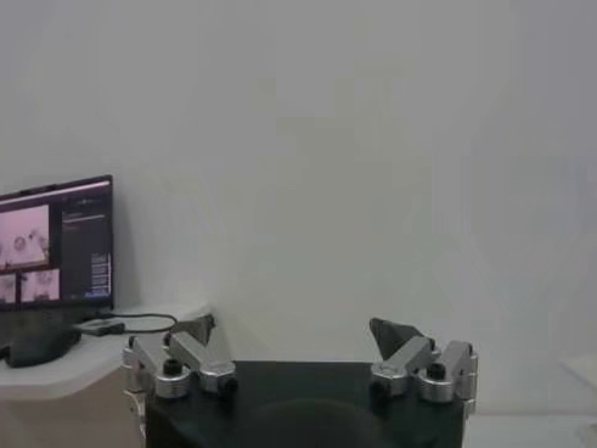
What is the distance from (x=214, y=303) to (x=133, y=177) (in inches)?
11.11

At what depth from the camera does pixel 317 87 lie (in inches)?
26.46

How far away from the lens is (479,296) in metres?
0.610

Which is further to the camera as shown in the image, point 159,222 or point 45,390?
point 159,222

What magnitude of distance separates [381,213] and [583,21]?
15.43 inches

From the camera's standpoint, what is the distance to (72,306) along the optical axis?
0.698 meters

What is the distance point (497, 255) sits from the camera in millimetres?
608

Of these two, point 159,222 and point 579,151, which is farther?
point 159,222

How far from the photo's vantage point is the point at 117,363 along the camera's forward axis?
17.28 inches

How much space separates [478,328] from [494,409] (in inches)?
4.70

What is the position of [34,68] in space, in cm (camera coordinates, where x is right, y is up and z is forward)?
(-54.0, 31.7, 79.1)

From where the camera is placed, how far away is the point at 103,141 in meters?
0.751

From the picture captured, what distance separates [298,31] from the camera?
2.238 ft

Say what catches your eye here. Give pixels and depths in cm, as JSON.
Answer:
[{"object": "laptop", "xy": [43, 259], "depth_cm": 72.8}]

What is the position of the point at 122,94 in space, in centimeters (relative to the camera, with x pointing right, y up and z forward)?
(-33.6, 24.6, 74.7)

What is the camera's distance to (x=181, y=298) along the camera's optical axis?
2.311 ft

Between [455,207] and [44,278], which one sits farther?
[44,278]

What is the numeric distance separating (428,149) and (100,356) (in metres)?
0.539
